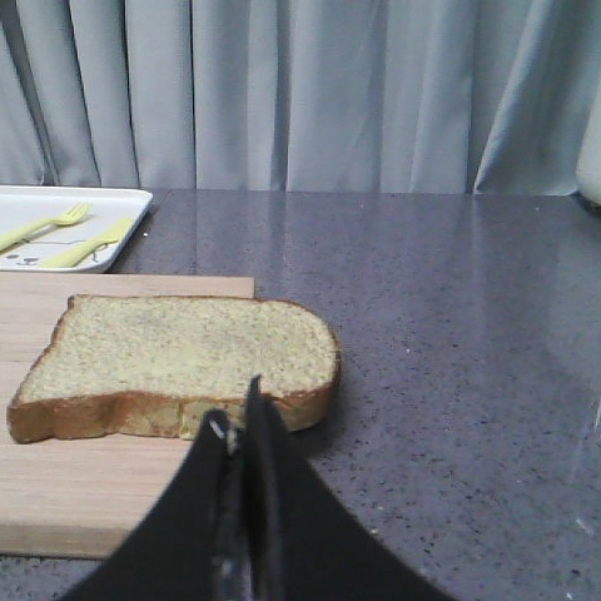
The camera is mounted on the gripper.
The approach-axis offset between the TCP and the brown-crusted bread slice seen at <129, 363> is 6.1 in.
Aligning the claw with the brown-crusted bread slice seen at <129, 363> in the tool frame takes 2.0 in left and 2.4 in down.
